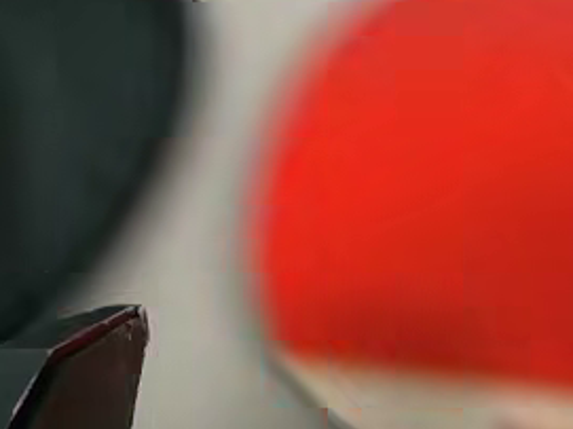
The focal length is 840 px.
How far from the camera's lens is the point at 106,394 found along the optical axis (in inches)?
3.54

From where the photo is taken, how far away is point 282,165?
19.7 cm

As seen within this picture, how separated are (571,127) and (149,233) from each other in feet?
0.333

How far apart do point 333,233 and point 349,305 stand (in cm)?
1.8

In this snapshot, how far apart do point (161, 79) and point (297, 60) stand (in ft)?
0.119

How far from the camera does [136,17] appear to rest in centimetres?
23.6

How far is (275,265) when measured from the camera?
18.3cm

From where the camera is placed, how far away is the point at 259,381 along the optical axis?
0.561 feet

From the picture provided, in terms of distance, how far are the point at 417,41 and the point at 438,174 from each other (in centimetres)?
4.2

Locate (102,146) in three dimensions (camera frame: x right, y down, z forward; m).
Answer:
(-0.046, -0.017, 0.213)

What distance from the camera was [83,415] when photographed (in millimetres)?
81

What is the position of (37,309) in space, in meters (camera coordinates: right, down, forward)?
(-0.057, 0.022, 0.191)

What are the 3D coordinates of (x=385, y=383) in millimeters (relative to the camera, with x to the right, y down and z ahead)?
(20, 34, 165)

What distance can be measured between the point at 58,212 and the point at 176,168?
0.030 m

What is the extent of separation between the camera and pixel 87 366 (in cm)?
8.4

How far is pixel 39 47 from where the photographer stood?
0.773 ft

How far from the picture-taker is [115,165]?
209 mm

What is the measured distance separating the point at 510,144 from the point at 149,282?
8.8cm
